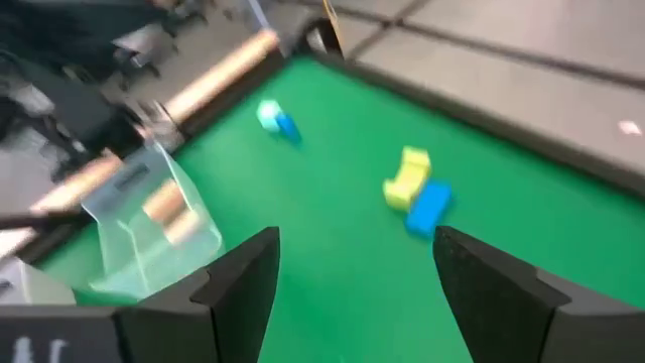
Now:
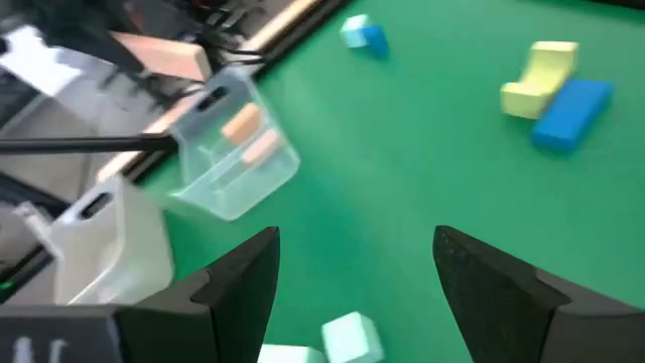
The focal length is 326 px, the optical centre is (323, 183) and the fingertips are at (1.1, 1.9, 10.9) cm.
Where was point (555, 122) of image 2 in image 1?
[421, 215]
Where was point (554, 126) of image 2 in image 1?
[420, 218]
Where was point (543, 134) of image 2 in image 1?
[414, 224]
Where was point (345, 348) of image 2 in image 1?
out of view
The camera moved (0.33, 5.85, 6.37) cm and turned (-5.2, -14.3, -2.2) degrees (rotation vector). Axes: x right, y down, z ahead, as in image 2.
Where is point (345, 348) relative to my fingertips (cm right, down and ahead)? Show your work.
Same point in image 1: out of view, so can't triangulate
Depth by eye ≈ 21.8 cm
Right of the camera = (x - centre x) × depth / focal length = (345 - 323) × 21.8 / 326 = 1.5 cm
Down from the camera = (y - centre y) × depth / focal length = (348 - 183) × 21.8 / 326 = 11.0 cm
Offset = (right, down, depth) - fingertips = (1.5, 11.0, 21.8) - (1.1, 1.9, 10.9) = (0.4, 9.1, 10.9) cm
Between the fingers? no
